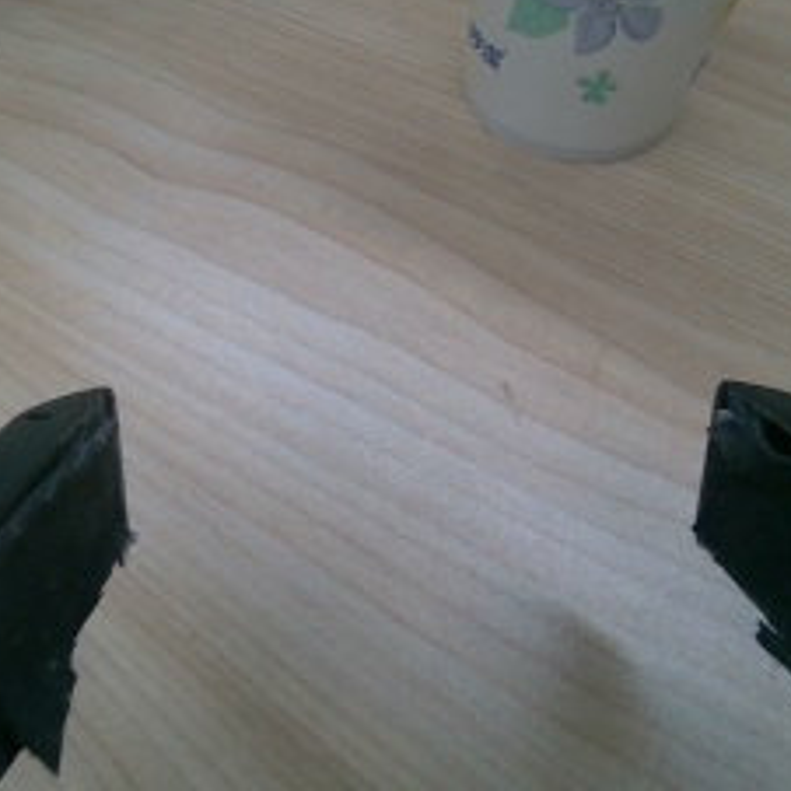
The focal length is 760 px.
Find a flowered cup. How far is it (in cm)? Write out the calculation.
Pixel: (593, 26)
Opposite edges: (470, 56), (705, 56)
Apparent span = 705 - 470 = 235 px
Real span ≈ 5.0 cm
Distance = focal length × real span / apparent span = 760 × 5.0 / 235 = 16.2 cm
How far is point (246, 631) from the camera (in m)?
0.118
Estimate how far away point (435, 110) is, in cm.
19.2
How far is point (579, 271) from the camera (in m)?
0.161
